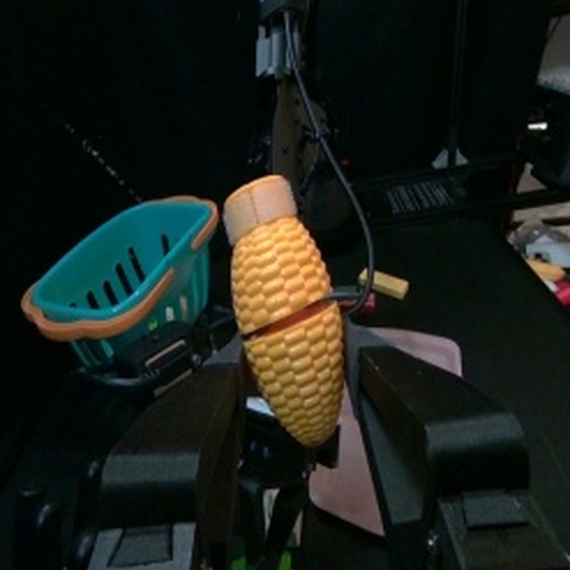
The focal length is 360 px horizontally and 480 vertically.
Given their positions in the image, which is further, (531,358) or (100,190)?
(100,190)

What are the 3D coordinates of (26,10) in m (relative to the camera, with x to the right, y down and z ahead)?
(-0.421, -0.336, 0.589)

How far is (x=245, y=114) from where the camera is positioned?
31.80 inches

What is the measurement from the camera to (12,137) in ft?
1.821

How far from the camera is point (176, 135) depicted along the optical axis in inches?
32.67

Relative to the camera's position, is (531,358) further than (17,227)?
No

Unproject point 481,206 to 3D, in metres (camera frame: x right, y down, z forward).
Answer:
(0.378, -0.114, 0.690)

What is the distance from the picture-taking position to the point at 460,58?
2.432ft

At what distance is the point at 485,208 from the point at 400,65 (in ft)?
0.967

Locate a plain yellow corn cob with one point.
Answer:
(287, 301)

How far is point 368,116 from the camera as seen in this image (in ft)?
2.687

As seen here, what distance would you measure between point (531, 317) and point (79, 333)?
581 mm

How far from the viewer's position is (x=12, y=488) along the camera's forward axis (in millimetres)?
436

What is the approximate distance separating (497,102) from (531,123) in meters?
0.097

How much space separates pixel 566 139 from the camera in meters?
0.642

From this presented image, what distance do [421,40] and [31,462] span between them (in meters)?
0.878

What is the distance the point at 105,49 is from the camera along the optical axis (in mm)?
753
